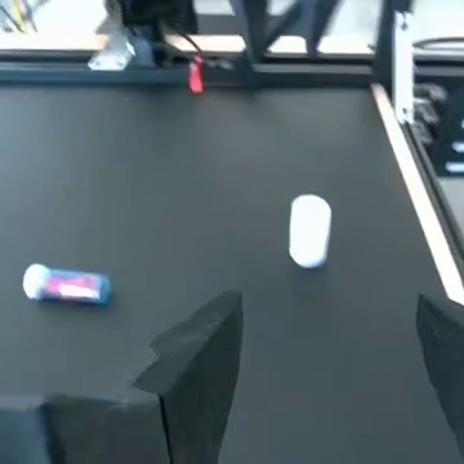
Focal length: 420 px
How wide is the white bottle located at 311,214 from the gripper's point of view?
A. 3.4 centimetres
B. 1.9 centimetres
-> A
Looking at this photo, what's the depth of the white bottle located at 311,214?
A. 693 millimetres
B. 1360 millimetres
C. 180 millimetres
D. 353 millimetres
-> D
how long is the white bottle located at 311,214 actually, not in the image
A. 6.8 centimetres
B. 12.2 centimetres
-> A
